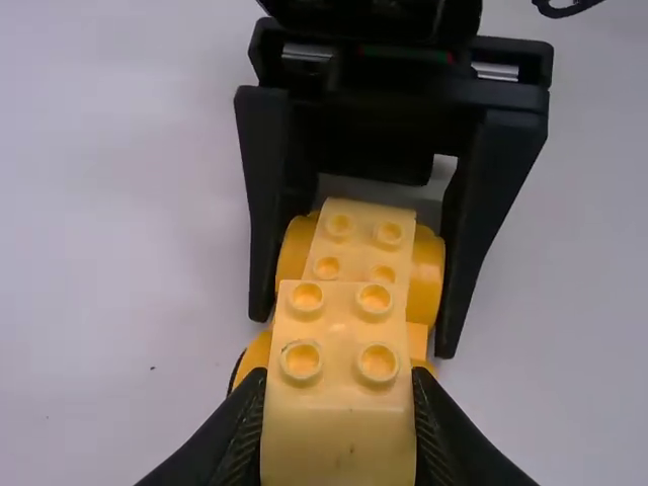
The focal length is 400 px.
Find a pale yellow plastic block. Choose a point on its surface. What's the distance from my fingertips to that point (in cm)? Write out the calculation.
Where the fingertips would meet: at (334, 390), depth ≈ 9.5 cm
Pale yellow plastic block: at (338, 409), depth ≈ 8.1 cm
Forward = object depth − fingertip depth = 8.1 − 9.5 = -1.4 cm
Right of the fingertips ≈ 0.1 cm
Down from the fingertips ≈ -0.1 cm
Distance = √(forward² + right² + down²) = √((-1.4)² + 0.1² + (-0.1)²) = 1.4 cm
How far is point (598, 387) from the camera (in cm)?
14.2
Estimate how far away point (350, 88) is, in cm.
12.4
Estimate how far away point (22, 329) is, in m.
0.149
